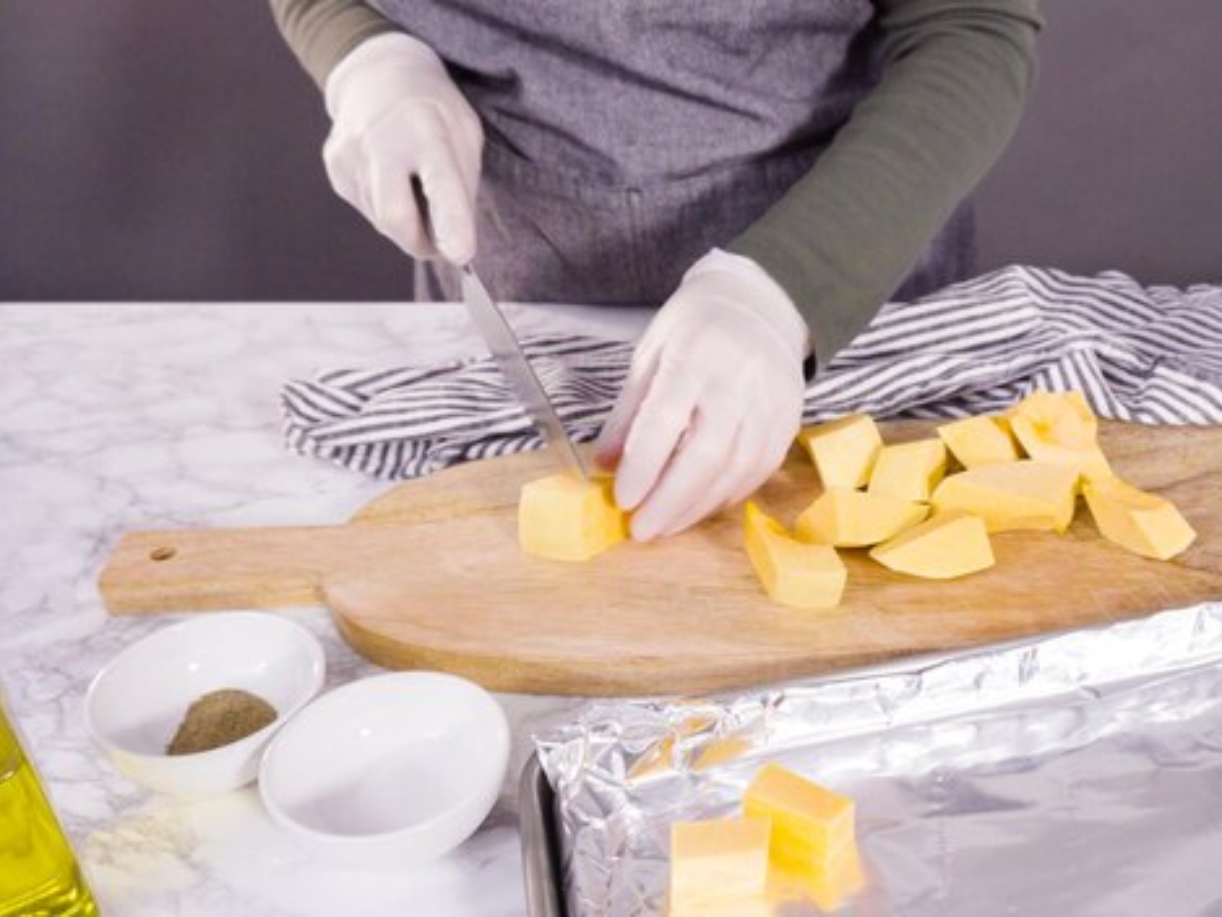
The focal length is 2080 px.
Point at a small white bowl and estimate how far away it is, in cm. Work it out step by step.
Position in the image: (389, 769)
Edges: (264, 806), (506, 733)
Size in pixels = sqrt((506 - 264)^2 + (806 - 733)^2) = 253 px
Physical size: about 10.0 cm
Depth = focal length * physical size / size in pixels = 2080 * 10.0 / 253 = 82.2 cm
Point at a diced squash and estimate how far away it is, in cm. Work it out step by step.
Position in the image: (1012, 496)
Edges: (934, 493), (1074, 496)
Size in pixels = sqrt((1074 - 934)^2 + (496 - 493)^2) = 140 px
Physical size: about 6.6 cm
Depth = focal length * physical size / size in pixels = 2080 * 6.6 / 140 = 98.1 cm
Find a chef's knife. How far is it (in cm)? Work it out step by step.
Position in the image: (506, 352)
Edges: (412, 175), (582, 478)
Size in pixels = sqrt((582 - 412)^2 + (478 - 175)^2) = 347 px
Physical size: about 16.2 cm
Depth = focal length * physical size / size in pixels = 2080 * 16.2 / 347 = 97.1 cm
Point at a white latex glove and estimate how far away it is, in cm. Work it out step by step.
Position in the image: (707, 397)
Edges: (647, 537), (762, 269)
Size in pixels = sqrt((762 - 647)^2 + (537 - 269)^2) = 292 px
Physical size: about 13.6 cm
Depth = focal length * physical size / size in pixels = 2080 * 13.6 / 292 = 96.9 cm
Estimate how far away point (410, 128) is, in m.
1.034
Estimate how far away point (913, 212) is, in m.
1.057
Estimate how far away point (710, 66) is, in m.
1.115
